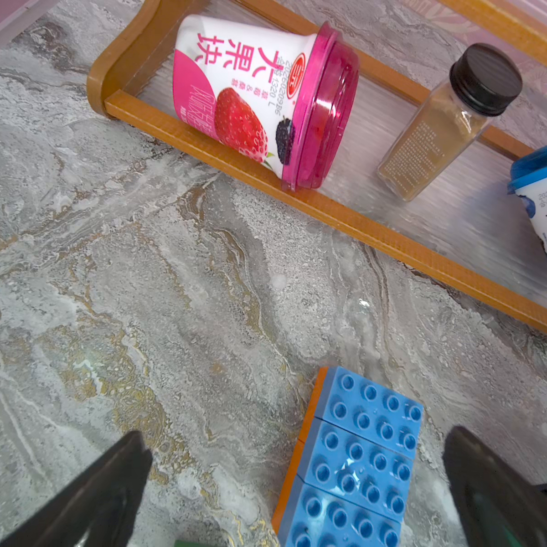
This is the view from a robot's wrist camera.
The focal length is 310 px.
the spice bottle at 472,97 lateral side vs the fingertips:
right
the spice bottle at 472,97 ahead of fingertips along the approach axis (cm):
15.0
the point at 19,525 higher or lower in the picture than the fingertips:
lower
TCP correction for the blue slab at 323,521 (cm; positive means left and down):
(-1.4, 10.1)
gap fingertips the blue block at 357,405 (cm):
10.6
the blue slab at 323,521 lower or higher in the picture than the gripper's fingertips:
lower
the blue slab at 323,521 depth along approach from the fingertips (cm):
2.8
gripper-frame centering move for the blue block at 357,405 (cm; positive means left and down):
(-3.7, 6.9)
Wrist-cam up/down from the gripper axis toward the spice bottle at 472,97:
up
